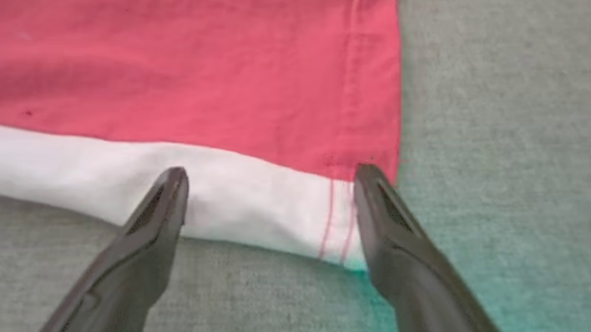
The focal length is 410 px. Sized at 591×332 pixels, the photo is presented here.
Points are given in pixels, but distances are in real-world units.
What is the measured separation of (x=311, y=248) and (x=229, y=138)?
0.139 ft

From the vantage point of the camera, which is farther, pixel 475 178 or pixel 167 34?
pixel 167 34

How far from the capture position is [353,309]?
3.84 inches

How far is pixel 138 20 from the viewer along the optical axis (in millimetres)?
144

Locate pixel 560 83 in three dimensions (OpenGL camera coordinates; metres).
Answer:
(0.086, 0.027, -0.138)

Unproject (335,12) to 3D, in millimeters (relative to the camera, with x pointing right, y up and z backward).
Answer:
(15, 58, -154)

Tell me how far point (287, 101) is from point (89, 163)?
0.06 metres

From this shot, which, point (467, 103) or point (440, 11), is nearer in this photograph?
point (467, 103)

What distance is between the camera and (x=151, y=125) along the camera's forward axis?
125 millimetres

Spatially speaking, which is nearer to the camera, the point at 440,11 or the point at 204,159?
the point at 204,159

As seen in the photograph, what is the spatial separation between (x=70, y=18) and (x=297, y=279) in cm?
12.2

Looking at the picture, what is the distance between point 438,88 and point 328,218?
6.2 centimetres

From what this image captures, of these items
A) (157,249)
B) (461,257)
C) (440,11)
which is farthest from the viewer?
(440,11)

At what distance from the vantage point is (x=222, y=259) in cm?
10.5

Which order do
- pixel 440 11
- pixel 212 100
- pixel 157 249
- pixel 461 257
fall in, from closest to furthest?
pixel 157 249, pixel 461 257, pixel 212 100, pixel 440 11

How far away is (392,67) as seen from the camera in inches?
5.45

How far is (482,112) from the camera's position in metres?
0.13

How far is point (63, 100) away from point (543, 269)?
145 millimetres

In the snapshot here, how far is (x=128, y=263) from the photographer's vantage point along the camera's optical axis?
77 millimetres

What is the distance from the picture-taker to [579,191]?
0.11m

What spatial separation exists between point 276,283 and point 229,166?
0.03 meters

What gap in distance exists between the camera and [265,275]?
0.10m

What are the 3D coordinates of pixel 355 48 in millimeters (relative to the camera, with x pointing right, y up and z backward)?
(21, 41, -144)
